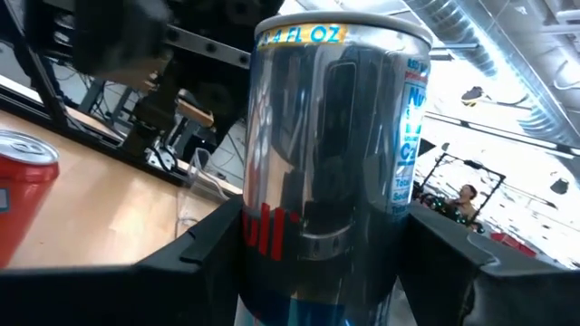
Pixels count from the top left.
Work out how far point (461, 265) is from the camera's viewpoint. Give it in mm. 68 mm.
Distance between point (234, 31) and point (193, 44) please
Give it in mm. 33 mm.
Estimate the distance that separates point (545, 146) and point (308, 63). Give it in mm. 4599 mm.
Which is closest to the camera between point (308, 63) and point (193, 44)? Point (308, 63).
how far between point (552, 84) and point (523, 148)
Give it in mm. 1146 mm.
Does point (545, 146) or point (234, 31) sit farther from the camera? Point (545, 146).
